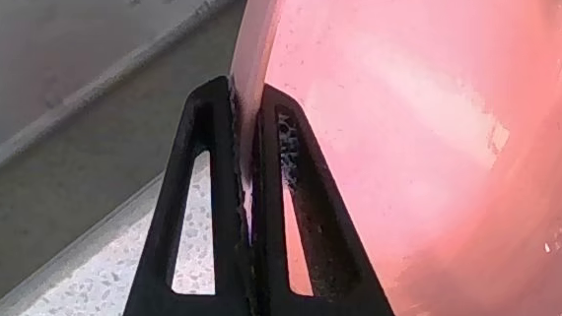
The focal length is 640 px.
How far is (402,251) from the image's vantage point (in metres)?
0.21

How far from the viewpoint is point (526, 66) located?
22.9cm

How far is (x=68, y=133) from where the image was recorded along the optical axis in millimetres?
443

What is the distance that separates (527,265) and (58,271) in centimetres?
17.8

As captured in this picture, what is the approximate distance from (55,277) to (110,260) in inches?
0.97

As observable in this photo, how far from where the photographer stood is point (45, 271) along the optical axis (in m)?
0.26

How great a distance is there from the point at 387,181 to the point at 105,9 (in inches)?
13.09

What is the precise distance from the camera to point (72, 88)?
0.46m

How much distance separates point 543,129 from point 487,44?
1.81 inches

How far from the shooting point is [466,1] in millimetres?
201

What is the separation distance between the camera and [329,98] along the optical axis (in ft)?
0.57

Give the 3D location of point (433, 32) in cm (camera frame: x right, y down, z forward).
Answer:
(4.4, -3.7, 19.6)

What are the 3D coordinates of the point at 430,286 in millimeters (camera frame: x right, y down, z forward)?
(48, 42, 225)

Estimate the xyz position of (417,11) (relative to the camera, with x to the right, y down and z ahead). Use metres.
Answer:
(0.038, -0.042, 0.189)

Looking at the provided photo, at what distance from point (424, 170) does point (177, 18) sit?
1.076 ft

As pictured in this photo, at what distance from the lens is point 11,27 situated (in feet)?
1.42

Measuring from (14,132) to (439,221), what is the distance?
1.074 feet

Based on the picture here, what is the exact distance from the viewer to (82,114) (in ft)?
1.49
